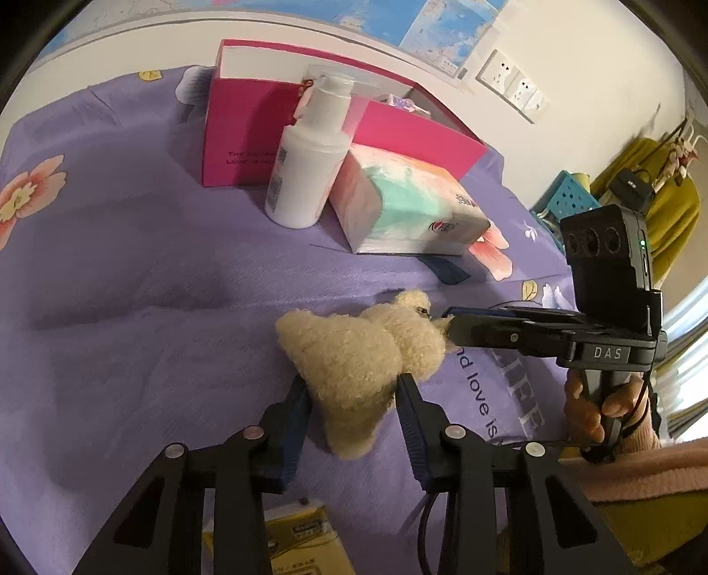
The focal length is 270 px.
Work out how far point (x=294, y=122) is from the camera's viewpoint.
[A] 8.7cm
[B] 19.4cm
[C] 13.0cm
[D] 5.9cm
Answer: C
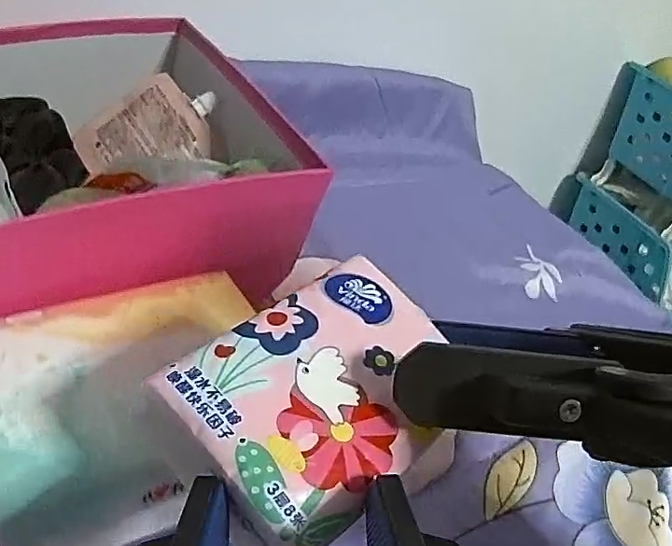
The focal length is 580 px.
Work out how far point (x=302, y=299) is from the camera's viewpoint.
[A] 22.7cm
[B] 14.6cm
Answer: B
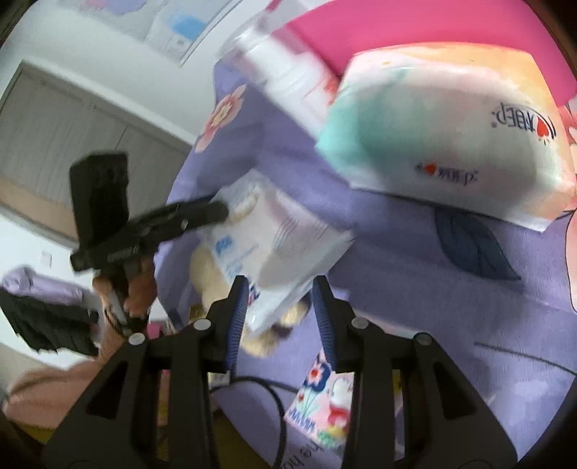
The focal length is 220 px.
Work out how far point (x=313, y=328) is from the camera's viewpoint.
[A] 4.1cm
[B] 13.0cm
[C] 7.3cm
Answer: B
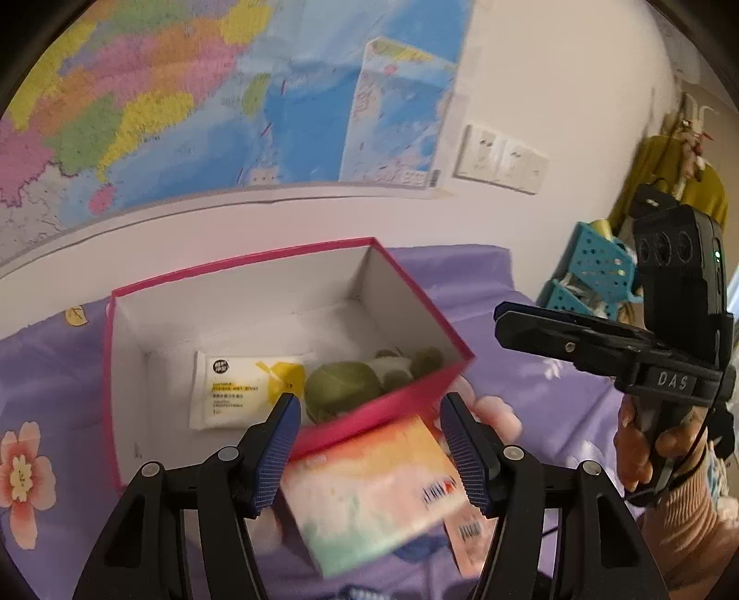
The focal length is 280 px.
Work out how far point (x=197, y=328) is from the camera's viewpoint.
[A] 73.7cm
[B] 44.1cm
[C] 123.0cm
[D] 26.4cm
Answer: D
